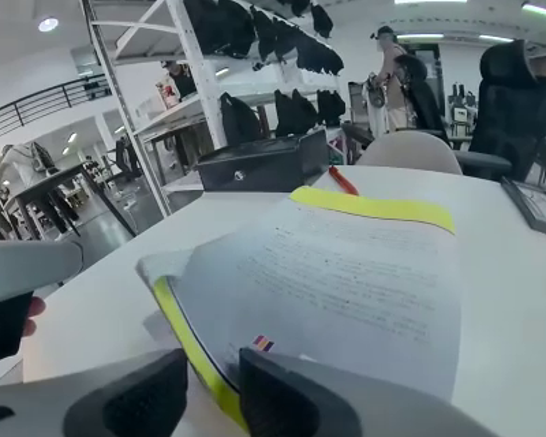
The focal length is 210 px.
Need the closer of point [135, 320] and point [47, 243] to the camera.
point [47, 243]

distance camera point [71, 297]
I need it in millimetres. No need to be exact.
181 millimeters

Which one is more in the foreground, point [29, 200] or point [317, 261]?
point [317, 261]

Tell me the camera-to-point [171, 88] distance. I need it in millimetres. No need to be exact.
754 millimeters

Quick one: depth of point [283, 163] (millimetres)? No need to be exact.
328 millimeters

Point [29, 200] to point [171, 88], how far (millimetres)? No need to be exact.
1113 millimeters

